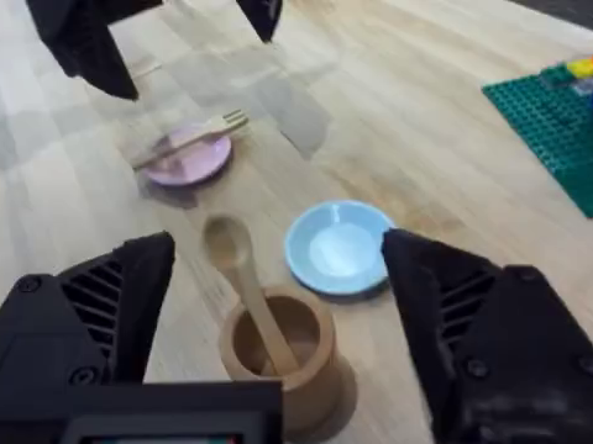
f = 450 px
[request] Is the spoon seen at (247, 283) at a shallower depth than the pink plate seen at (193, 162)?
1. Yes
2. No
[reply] 1
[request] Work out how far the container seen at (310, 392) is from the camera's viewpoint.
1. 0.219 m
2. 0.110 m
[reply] 1
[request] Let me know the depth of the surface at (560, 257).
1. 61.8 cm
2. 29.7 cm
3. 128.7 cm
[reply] 2
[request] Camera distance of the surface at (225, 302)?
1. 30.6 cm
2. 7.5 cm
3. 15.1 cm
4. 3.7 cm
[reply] 1
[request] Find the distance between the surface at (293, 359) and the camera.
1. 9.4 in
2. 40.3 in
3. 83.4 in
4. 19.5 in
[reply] 1
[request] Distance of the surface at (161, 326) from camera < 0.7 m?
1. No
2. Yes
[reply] 2
